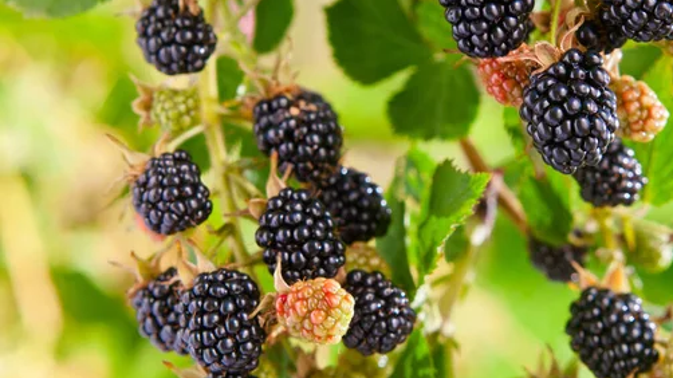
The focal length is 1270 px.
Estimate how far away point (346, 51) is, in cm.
36.8
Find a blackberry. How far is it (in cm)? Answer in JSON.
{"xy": [571, 111], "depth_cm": 23.9}
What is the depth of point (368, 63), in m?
0.364
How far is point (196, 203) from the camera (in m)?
0.276
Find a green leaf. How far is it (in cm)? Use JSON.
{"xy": [672, 142], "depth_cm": 32.2}
